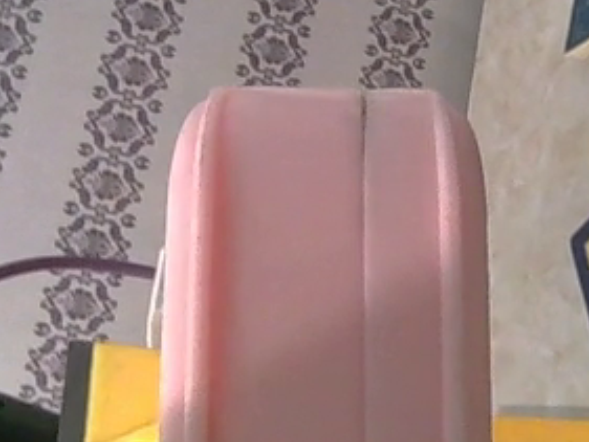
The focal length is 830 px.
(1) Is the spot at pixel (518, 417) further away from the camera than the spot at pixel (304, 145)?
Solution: yep
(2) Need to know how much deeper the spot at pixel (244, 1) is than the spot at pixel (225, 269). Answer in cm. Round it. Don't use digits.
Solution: eighty centimetres
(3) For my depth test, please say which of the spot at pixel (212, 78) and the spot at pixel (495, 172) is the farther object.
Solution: the spot at pixel (212, 78)
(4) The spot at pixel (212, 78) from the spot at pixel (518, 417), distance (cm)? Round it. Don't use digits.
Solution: forty-seven centimetres
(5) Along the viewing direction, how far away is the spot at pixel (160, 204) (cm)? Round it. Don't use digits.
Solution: eighty-three centimetres
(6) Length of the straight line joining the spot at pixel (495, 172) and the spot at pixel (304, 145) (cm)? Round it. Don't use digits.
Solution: seventy centimetres
